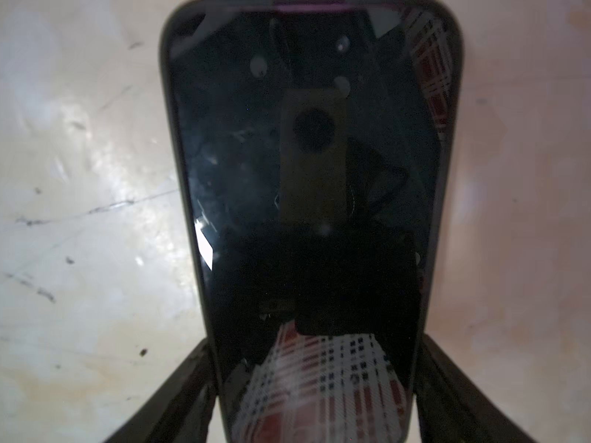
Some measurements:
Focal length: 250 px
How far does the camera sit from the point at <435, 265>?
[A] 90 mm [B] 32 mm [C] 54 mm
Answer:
A
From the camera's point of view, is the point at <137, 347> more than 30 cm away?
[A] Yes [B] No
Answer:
B
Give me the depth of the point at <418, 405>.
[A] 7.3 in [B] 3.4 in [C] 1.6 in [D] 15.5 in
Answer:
B
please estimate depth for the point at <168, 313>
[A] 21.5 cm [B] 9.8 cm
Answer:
B
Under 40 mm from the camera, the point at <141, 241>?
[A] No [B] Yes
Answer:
A
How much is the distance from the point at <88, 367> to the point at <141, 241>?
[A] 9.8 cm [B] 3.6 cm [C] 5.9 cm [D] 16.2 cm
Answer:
C
